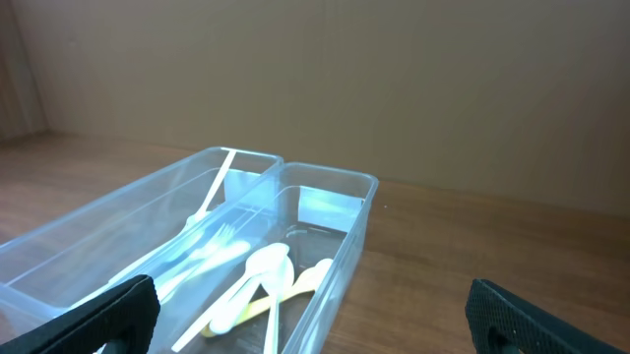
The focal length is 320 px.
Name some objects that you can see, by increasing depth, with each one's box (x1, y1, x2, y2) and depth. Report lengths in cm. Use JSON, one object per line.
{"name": "white plastic spoon", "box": [209, 257, 294, 334], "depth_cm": 29.5}
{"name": "clear plastic bin", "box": [0, 148, 283, 343], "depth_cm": 32.4}
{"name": "white plastic spoon", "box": [261, 256, 294, 354], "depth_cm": 34.8}
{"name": "yellow plastic spoon", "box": [201, 259, 333, 337], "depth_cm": 36.0}
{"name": "white plastic spoon", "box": [171, 243, 289, 352], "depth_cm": 37.6}
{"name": "clear plastic bin", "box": [145, 163, 378, 353], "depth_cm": 45.2}

